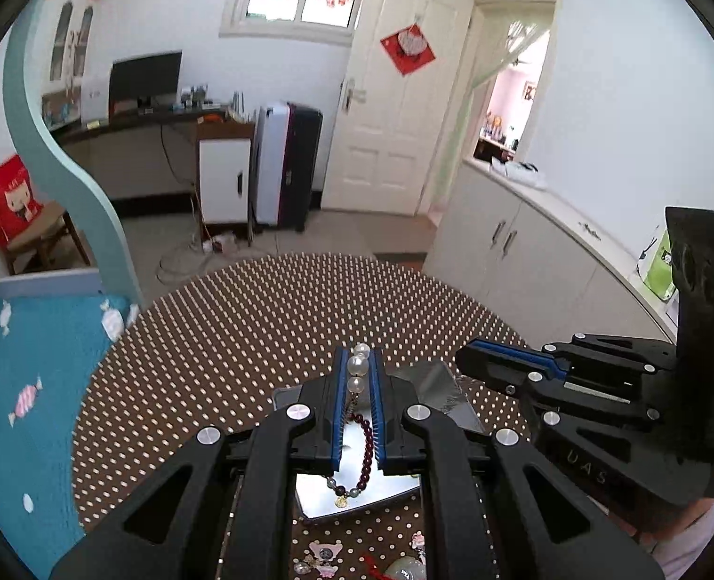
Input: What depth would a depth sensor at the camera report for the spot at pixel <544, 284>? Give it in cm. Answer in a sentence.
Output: The camera is separated from the spot at pixel <544, 284> by 84cm.
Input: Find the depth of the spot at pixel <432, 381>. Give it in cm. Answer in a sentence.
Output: Measured from the camera, the spot at pixel <432, 381> is 24cm away.
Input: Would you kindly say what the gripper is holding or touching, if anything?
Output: A beaded string or bracelet
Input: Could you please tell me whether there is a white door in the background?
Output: Yes, there is a white door in the background.
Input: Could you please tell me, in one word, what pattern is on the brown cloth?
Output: Dots
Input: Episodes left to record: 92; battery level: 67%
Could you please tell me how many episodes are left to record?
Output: There are 92 episodes left to record.
